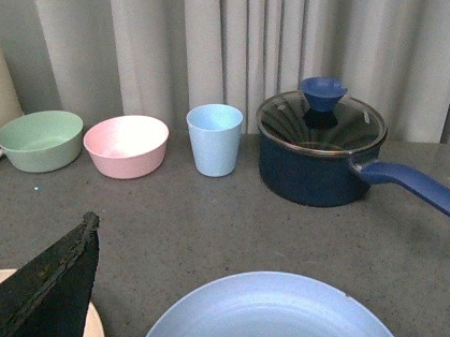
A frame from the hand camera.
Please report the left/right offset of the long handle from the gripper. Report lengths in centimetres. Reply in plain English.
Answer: The TCP must translate sideways to align with the long handle, by 18.0 cm to the right.
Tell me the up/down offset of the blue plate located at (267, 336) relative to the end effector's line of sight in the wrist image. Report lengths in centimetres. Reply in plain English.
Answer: In gripper coordinates, the vertical delta from the gripper's pointing axis to the blue plate is 27.3 cm down.
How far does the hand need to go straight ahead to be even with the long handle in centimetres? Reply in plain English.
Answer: The axial distance from the jaws to the long handle is 26.0 cm.
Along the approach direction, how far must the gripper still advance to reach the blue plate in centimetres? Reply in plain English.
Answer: Moving straight along its axis, the tool tip reaches the level of the blue plate after 16.4 cm.
